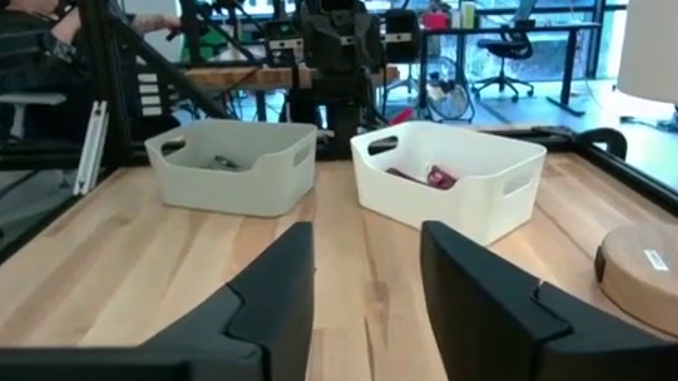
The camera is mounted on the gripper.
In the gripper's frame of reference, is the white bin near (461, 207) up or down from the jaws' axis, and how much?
Move 14.8 cm down.

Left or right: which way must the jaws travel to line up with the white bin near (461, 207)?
Should be right.

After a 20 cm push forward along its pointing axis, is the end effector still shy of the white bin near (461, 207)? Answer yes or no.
Yes

